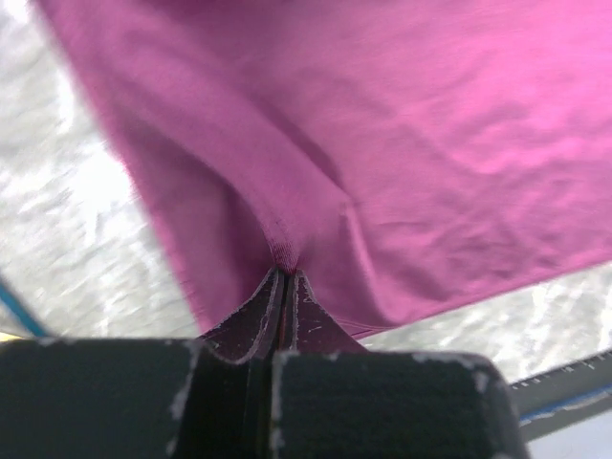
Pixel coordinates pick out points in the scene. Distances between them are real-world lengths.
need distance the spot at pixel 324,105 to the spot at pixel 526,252 It comes to 19.0cm.
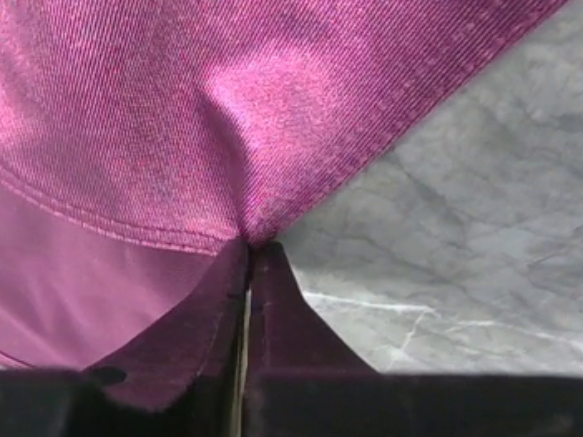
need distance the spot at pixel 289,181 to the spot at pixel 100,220 It comes to 5.4cm.
